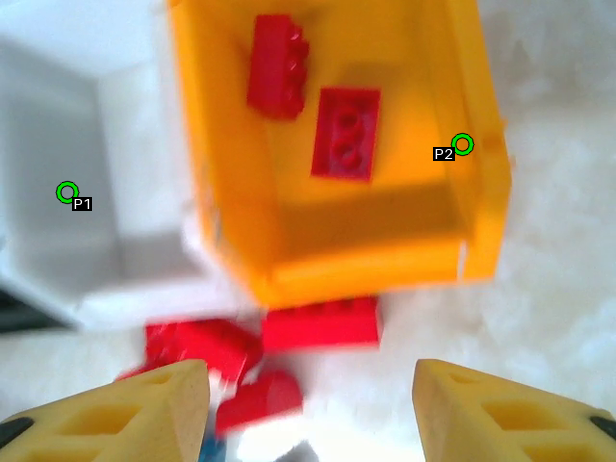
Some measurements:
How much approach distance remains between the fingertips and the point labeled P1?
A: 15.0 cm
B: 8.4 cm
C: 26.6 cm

A

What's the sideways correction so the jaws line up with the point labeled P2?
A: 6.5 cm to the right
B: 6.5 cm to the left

A

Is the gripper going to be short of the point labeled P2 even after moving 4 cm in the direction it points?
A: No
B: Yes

B

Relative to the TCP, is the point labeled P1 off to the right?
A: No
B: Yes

A

